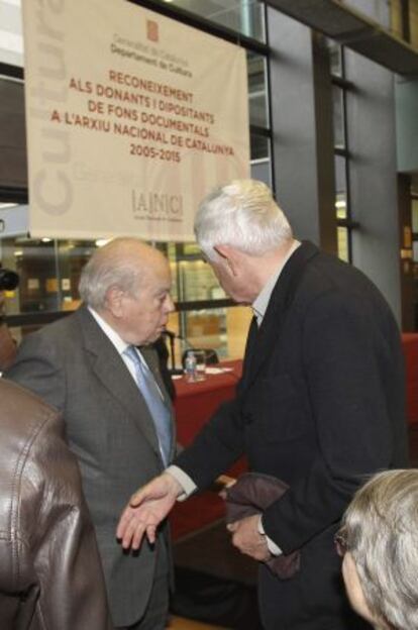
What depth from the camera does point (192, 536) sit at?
11.8 ft

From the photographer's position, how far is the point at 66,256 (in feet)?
19.3

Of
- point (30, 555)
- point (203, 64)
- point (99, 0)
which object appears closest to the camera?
point (30, 555)

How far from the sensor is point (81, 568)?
83cm

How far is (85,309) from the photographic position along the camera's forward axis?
188cm

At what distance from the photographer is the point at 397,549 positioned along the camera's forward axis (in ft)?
2.62

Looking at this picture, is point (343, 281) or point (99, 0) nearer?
point (343, 281)

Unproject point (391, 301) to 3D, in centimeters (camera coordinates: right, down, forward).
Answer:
(254, -19, 916)

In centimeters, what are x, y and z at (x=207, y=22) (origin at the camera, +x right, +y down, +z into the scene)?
(-2, -314, 705)

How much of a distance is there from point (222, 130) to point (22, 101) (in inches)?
64.4

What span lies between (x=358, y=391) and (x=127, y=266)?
0.81 m

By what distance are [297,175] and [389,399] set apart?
265 inches

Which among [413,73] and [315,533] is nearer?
[315,533]

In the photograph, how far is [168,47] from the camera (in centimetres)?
492

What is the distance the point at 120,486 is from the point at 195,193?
362 centimetres

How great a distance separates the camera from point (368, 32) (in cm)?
662

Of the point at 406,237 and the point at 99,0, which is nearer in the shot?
the point at 99,0

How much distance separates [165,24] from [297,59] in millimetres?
3246

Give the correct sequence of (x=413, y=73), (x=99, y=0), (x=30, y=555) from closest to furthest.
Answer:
(x=30, y=555) < (x=99, y=0) < (x=413, y=73)

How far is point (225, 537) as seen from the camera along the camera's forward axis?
3.60m

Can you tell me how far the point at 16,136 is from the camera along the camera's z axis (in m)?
5.21

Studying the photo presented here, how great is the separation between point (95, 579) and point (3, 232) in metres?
4.65

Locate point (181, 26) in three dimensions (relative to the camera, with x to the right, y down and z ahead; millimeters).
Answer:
(-211, -2190, 4984)
